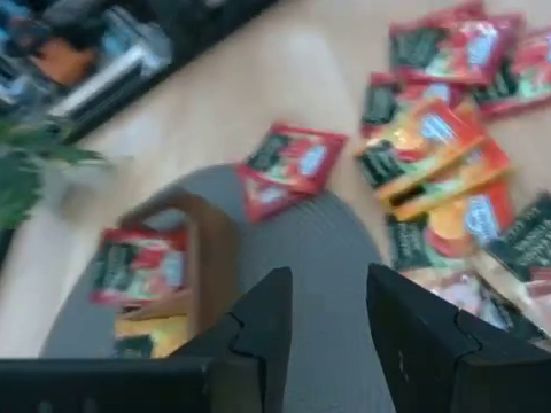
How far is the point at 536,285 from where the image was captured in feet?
0.563

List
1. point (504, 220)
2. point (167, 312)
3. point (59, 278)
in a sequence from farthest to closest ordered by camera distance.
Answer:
point (59, 278) → point (167, 312) → point (504, 220)

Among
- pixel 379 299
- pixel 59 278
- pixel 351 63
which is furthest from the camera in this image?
pixel 59 278

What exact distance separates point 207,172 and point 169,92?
203 mm

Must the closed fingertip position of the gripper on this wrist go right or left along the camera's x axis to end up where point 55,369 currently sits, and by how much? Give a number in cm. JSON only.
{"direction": "left", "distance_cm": 3.6}

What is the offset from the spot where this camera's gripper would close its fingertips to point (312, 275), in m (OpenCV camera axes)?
(0.012, 0.029, 0.155)

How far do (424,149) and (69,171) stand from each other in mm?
530

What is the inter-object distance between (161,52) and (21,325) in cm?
40.2

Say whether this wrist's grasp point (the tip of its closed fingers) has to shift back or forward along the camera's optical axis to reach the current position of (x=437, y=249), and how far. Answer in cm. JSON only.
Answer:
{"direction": "forward", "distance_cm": 11.2}

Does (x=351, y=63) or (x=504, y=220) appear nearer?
(x=504, y=220)

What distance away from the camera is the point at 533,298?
171mm

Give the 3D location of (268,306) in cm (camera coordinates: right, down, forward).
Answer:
(-0.1, 2.1, 7.7)

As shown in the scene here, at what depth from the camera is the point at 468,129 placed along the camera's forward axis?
23.9 cm

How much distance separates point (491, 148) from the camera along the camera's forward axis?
0.741 feet

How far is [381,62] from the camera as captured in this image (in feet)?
1.079

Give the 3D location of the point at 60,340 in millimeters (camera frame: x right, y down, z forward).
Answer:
(-221, 138, 387)

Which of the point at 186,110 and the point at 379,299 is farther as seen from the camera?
the point at 186,110

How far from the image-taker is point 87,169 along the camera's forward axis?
55.4 centimetres

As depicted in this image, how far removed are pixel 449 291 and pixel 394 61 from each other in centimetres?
20.4

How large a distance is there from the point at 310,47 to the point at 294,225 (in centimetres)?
21.4

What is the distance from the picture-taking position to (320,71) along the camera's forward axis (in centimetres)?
36.9

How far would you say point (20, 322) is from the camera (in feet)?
1.462

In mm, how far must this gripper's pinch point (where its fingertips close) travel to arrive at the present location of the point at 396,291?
28

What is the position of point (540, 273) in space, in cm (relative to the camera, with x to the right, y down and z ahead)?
(12.8, 3.2, 17.2)

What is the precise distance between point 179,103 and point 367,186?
322 millimetres

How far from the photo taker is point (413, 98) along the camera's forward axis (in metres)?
0.285

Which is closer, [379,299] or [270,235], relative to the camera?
[379,299]
